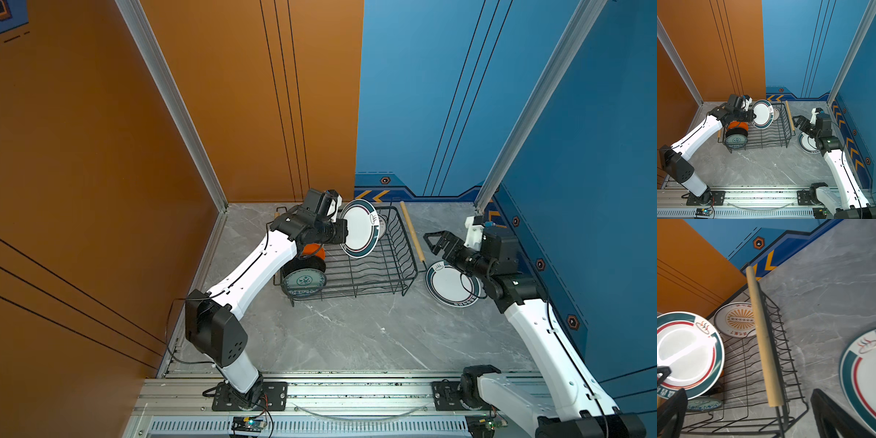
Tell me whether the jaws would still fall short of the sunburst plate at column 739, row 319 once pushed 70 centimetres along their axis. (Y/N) N
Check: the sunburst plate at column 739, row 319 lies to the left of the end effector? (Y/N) Y
